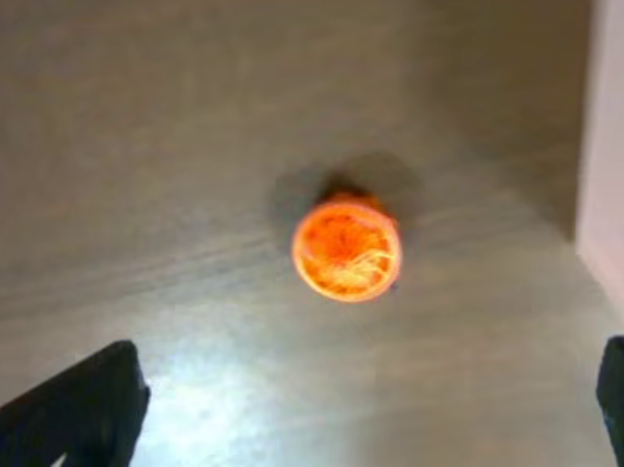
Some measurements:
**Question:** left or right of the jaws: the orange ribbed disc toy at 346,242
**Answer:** left

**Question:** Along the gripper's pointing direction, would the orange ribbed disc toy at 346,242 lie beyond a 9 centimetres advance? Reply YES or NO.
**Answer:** YES

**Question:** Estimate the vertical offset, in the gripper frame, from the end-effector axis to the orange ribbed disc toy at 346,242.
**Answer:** down 5.7 centimetres

